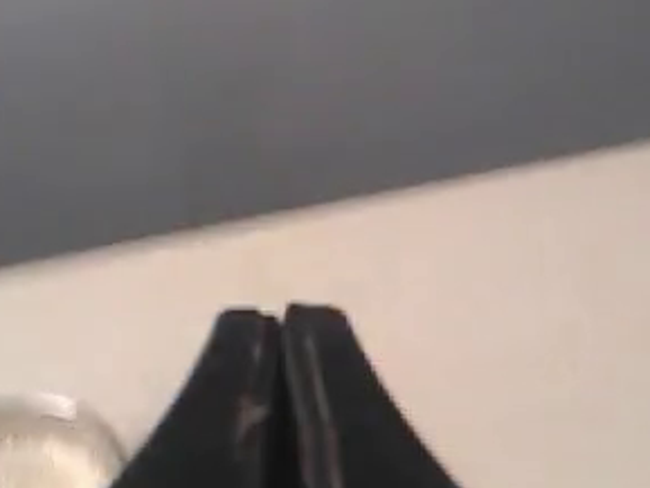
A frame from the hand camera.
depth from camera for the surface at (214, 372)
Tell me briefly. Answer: I'd say 10.1 cm.
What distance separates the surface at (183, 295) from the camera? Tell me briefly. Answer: That's 67.3 cm.
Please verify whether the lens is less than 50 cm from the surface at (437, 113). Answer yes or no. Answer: no
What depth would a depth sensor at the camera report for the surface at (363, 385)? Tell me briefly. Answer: Roughly 10.0 cm from the viewpoint.
